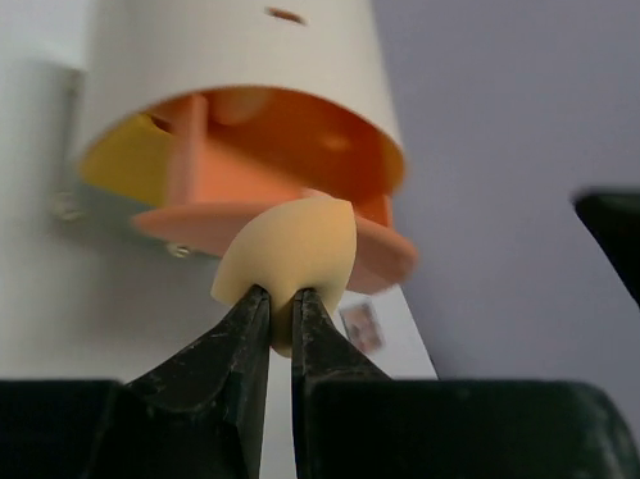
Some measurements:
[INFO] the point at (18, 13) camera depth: 42.9 centimeters.
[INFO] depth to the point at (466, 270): 80.4 centimeters.
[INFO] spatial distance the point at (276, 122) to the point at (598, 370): 64.0 centimeters.
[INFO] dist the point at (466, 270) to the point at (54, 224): 60.6 centimeters.
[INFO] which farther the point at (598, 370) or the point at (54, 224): The point at (598, 370).
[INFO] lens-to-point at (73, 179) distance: 42.1 centimeters.
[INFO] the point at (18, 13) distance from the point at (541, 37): 62.0 centimeters.
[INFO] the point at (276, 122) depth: 34.2 centimeters.
